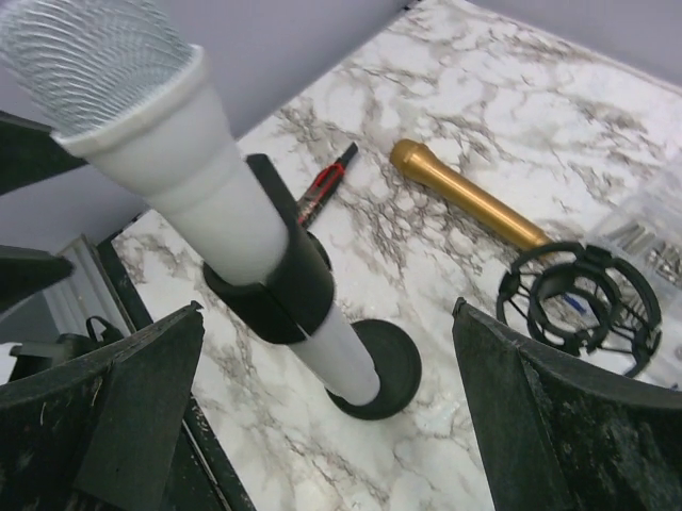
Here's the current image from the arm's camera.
<question>How far is the point at (375, 186) from me, looking through this camera? (Unit: cm) Roughly is fine.</question>
<answer>about 57 centimetres</answer>
<question>How far is the point at (442, 353) from me, looking through this camera? (Unit: cm) Roughly is fine.</question>
<answer>about 45 centimetres</answer>
<question>How far is the point at (274, 308) from me, looking through this camera? (Unit: cm) Roughly is fine.</question>
<answer>about 16 centimetres</answer>
<question>How far is the point at (94, 433) from me, looking through this camera? (Unit: cm) Roughly is fine.</question>
<answer>about 8 centimetres</answer>
<question>How far is the point at (350, 340) from me, looking through this camera? (Unit: cm) Roughly is fine.</question>
<answer>about 21 centimetres</answer>
